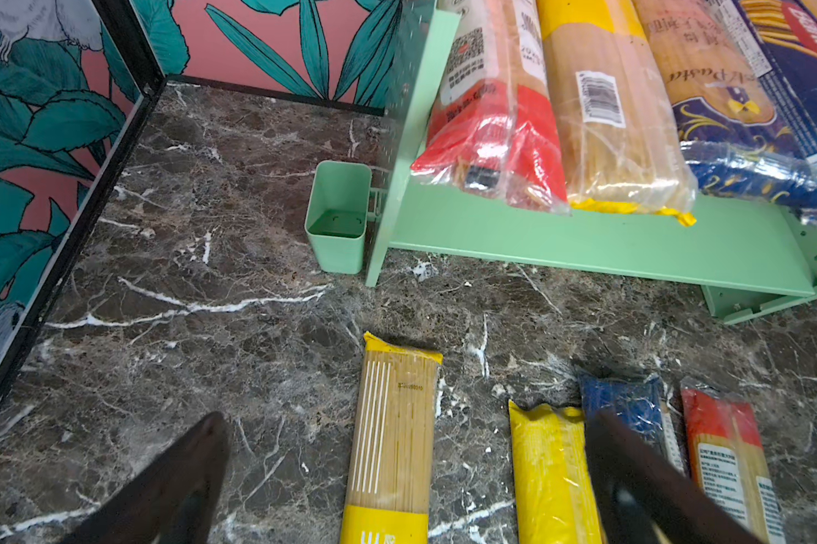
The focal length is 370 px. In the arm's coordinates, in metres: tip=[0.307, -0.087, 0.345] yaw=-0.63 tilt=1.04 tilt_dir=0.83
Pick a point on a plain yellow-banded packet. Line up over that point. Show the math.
Plain yellow-banded packet: at (391, 460)
Spot straight below the gripper: (340, 461)
Gap right in the image ≈ 0.047 m
Gap up in the image ≈ 0.000 m
Image right, in the arm's axes = (cos(yaw), sin(yaw)) = (cos(-0.63), sin(-0.63)) = (0.808, -0.589)
Image up, in the arm's axes = (-sin(yaw), cos(yaw)) = (0.589, 0.808)
Move = gap right × image right + gap up × image up = 0.047 × (0.808, -0.589) + 0.000 × (0.589, 0.808) = (0.038, -0.028) m
New position = tip + move = (0.307, -0.087) + (0.038, -0.028) = (0.345, -0.115) m
Length of the move = √(0.038² + (-0.028)²) = 0.047 m
Lined up before the move (within 0.02 m)? 0.047 ≥ 0.02, so no
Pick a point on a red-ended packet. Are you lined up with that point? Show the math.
Red-ended packet: at (494, 153)
Spot straight below the gripper: (340, 461)
Gap right in the image ≈ 0.051 m
Gap up in the image ≈ 0.112 m
Image right, in the arm's axes = (cos(yaw), sin(yaw)) = (cos(-0.63), sin(-0.63)) = (0.808, -0.589)
Image up, in the arm's axes = (-sin(yaw), cos(yaw)) = (0.589, 0.808)
Move = gap right × image right + gap up × image up = 0.051 × (0.808, -0.589) + 0.112 × (0.589, 0.808) = (0.107, 0.060) m
New position = tip + move = (0.307, -0.087) + (0.107, 0.060) = (0.414, -0.027) m
Length of the move = √(0.107² + 0.060²) = 0.123 m
Lined up (within 0.02 m)? 0.123 ≥ 0.02, so no
